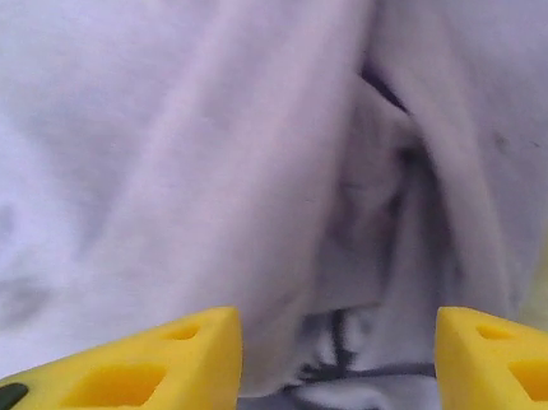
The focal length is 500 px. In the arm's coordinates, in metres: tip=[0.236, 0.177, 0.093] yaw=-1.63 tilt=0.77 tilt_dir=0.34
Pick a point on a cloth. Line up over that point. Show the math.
Cloth: pixel (124, 15)
Spot straight below the gripper: (402, 310)
Gap right in the image ≈ -0.101 m
Gap up in the image ≈ 0.105 m
Image right, in the arm's axes = (cos(yaw), sin(yaw)) = (cos(-1.63), sin(-1.63)) = (-0.059, -0.998)
Image up, in the arm's axes = (-sin(yaw), cos(yaw)) = (0.998, -0.059)
Move = gap right × image right + gap up × image up = -0.101 × (-0.059, -0.998) + 0.105 × (0.998, -0.059) = (0.111, 0.095) m
New position = tip + move = (0.236, 0.177) + (0.111, 0.095) = (0.347, 0.272) m
Length of the move = √(0.111² + 0.095²) = 0.146 m
Already lined up (within 0.02 m)? 0.146 ≥ 0.02, so no
